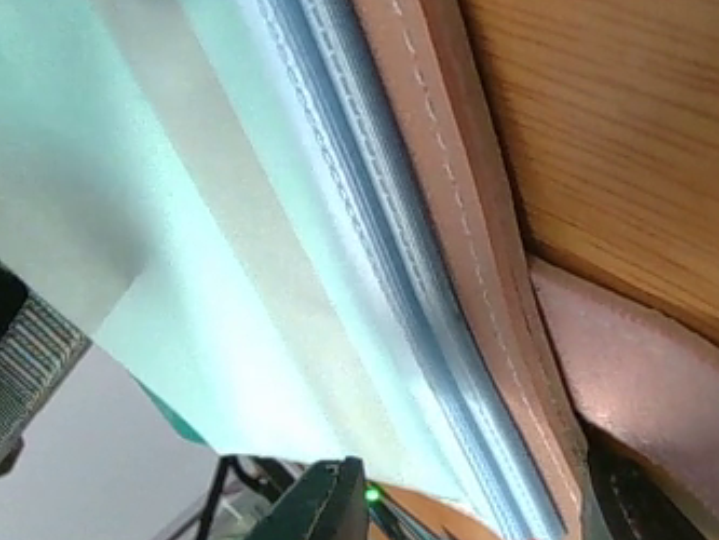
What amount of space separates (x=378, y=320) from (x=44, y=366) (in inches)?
2.29

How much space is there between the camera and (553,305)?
0.250 feet

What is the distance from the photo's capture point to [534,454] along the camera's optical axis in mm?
95

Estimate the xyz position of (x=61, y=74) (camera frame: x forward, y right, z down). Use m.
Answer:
(0.094, -0.032, -0.021)

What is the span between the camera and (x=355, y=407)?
0.385 feet

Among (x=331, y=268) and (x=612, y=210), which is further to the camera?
(x=331, y=268)

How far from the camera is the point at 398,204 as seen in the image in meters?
0.075

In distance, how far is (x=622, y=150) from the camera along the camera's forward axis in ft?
0.178

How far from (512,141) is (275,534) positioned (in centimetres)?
3.9

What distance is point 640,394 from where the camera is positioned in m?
0.073

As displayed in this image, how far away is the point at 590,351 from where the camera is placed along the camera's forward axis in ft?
0.249

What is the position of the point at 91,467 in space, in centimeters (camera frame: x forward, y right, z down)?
(78.3, -22.8, 16.9)

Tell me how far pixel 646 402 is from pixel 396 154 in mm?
31

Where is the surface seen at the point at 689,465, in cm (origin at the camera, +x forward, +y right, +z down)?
(7.3, 2.9, 1.7)

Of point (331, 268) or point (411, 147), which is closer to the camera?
point (411, 147)

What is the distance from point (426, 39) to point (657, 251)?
0.022 m

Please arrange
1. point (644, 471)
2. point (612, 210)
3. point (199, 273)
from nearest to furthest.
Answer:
point (612, 210) < point (644, 471) < point (199, 273)

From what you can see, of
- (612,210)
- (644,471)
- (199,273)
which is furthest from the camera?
(199,273)

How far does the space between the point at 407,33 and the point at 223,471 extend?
0.507 meters

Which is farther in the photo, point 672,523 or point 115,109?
point 115,109

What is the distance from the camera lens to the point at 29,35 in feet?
0.299

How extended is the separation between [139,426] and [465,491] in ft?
2.362

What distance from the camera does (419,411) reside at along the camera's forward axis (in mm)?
103
